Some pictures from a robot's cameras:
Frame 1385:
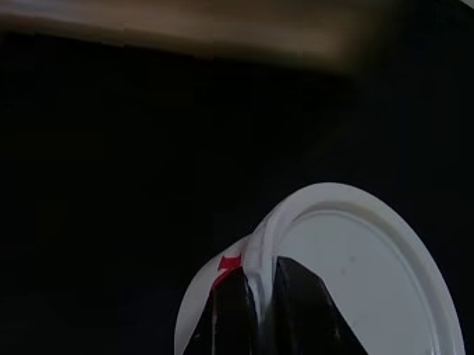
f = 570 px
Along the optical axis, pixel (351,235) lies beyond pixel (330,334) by 6 cm.
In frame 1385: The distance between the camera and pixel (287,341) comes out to 8 cm.
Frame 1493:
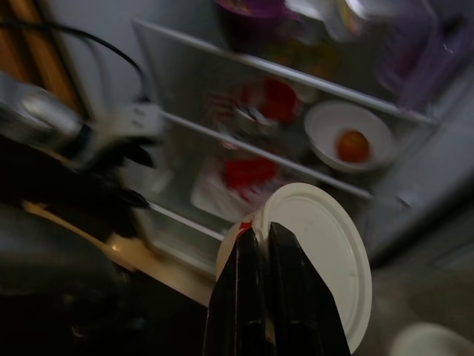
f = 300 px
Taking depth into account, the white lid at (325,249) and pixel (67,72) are 48 cm apart.
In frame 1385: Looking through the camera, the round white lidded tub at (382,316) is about 14 cm away.
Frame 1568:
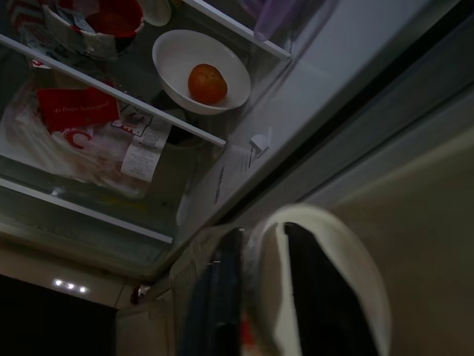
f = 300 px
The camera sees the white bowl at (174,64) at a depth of 50 cm.
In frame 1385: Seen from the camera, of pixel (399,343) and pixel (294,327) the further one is pixel (399,343).
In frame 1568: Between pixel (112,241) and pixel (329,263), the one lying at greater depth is pixel (112,241).
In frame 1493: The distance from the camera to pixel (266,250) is 9 cm.
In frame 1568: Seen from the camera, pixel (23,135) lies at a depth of 52 cm.
